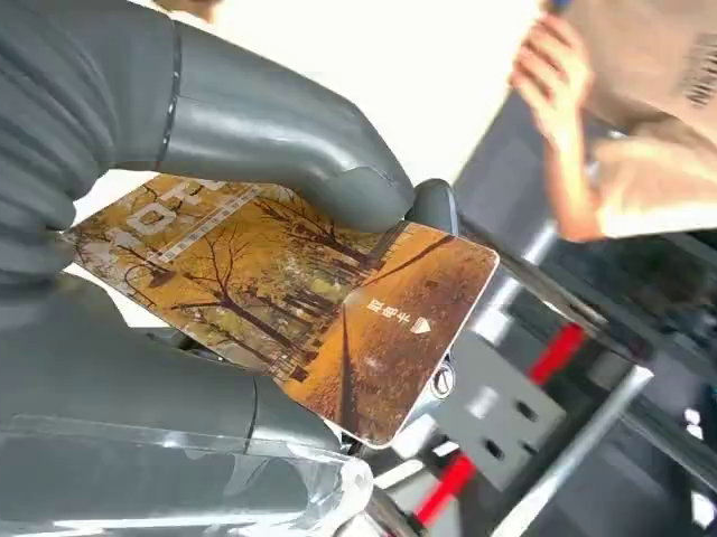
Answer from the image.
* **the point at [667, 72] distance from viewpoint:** 596 mm
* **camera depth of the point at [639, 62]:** 617 mm
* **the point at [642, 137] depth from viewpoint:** 621 mm
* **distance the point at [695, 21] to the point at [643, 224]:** 264 mm
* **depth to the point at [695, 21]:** 576 mm
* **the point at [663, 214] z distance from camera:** 615 mm
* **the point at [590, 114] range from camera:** 699 mm
